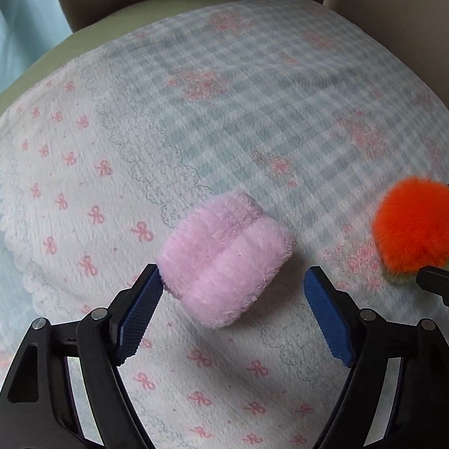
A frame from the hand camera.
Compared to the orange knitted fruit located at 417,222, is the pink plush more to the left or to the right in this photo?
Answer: left
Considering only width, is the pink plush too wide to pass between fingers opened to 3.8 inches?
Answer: nope
